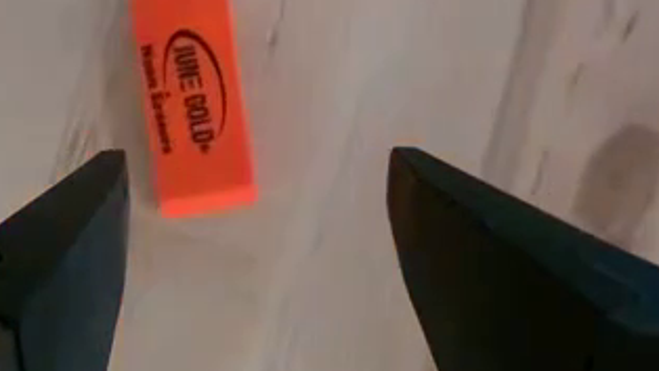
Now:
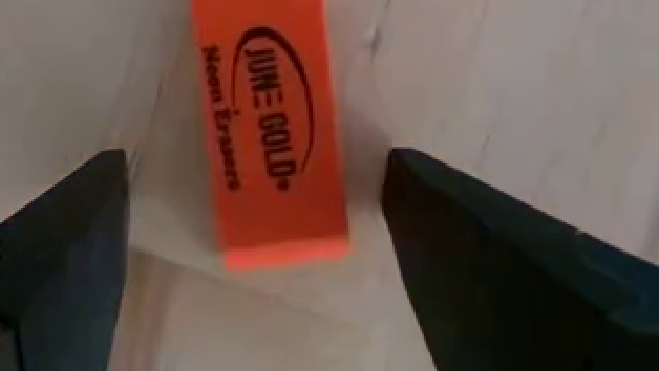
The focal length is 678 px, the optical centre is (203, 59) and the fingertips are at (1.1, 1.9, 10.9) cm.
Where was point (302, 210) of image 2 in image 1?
[219, 168]
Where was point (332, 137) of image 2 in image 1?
[240, 111]
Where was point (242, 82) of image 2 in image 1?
[171, 72]
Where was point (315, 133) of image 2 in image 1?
[227, 108]
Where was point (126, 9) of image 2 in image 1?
[81, 20]
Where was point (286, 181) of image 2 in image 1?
[206, 145]
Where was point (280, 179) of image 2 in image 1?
[201, 144]
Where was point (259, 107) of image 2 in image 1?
[184, 90]
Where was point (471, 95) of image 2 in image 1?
[346, 76]
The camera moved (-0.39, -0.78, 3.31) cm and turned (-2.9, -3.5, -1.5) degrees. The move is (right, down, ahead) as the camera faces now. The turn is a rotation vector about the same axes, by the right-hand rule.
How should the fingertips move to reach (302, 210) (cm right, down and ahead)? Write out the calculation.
In image 1: (219, 168)
Lens distortion: small
With the camera's turn undone = (219, 168) rotated by (2.9, 3.5, 1.5) degrees = (258, 134)
Parallax in y = 134 − 210 = -76 px
Pixels from centre = 134 − 59 = 75 px
Depth = (focal length × move down − pixels from centre × move ahead) ÷ parallax = (678 × (-0.78) − 75 × 3.31) ÷ (-76) = (-528.84 − 248.25) ÷ (-76) = -777.09 ÷ (-76) = 10.2 cm
Right of the camera = (x − centre x) × depth ÷ focal length = (302 − 203) × 10.2 ÷ 678 = 1.5 cm
Down from the camera = (y − centre y) × depth ÷ focal length = (210 − 59) × 10.2 ÷ 678 = 2.3 cm
Offset = (right, down, depth) − fingertips = (1.5, 2.3, 10.2) − (1.1, 1.9, 10.9) = (0.4, 0.4, -0.7) cm
Is that point where the fingertips would close? yes
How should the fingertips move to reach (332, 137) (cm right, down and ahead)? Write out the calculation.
In image 1: (240, 111)
Lens distortion: small
With the camera's turn undone = (240, 111) rotated by (2.9, 3.5, 1.5) degrees = (281, 78)
Parallax in y = 78 − 137 = -59 px
Pixels from centre = 78 − 59 = 19 px
Depth = (focal length × move down − pixels from centre × move ahead) ÷ parallax = (678 × (-0.78) − 19 × 3.31) ÷ (-59) = (-528.84 − 62.89) ÷ (-59) = -591.73 ÷ (-59) = 10.0 cm
Right of the camera = (x − centre x) × depth ÷ focal length = (332 − 203) × 10.0 ÷ 678 = 1.9 cm
Down from the camera = (y − centre y) × depth ÷ focal length = (137 − 59) × 10.0 ÷ 678 = 1.2 cm
Offset = (right, down, depth) − fingertips = (1.9, 1.2, 10.0) − (1.1, 1.9, 10.9) = (0.8, -0.7, -0.9) cm
Is that point where the fingertips would close? yes
